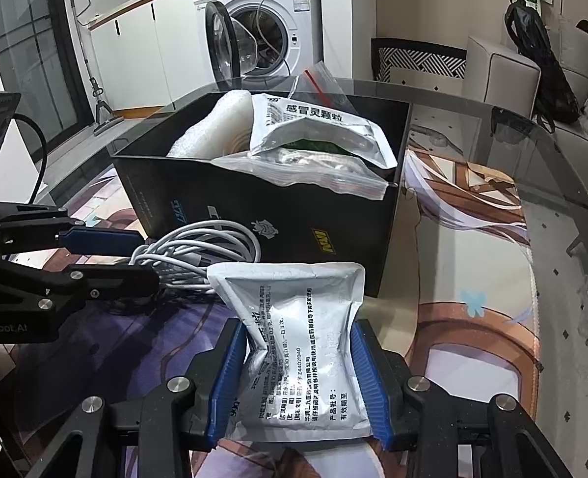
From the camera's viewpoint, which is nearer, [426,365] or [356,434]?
[356,434]

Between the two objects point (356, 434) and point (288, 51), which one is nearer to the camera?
point (356, 434)

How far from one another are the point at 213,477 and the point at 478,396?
132 millimetres

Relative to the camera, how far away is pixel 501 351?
128mm

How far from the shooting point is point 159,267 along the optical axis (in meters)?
0.166

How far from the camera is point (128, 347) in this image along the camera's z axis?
150mm

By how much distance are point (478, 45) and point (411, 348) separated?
127.2 centimetres

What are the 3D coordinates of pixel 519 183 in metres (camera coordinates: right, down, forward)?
(0.253, -0.066, 0.265)

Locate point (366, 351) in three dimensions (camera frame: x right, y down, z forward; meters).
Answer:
(0.024, 0.038, 0.095)

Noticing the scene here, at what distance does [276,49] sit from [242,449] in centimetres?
139.9

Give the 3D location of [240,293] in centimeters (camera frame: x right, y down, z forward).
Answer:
(-2.2, 2.2, 12.2)

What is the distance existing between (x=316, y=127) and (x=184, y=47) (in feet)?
5.718

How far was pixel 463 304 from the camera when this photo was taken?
15.3cm

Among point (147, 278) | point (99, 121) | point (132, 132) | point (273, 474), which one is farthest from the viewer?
point (99, 121)

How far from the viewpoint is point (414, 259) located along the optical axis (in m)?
0.182

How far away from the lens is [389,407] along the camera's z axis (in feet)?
0.225

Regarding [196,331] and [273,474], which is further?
[196,331]

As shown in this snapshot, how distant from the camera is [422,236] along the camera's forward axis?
19.6 cm

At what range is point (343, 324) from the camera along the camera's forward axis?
122 mm

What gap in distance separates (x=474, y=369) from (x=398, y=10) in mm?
1803

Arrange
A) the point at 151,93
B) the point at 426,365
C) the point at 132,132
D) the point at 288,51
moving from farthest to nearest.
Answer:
1. the point at 151,93
2. the point at 288,51
3. the point at 132,132
4. the point at 426,365

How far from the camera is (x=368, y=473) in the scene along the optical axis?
97mm

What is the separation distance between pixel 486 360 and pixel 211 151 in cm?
21.0
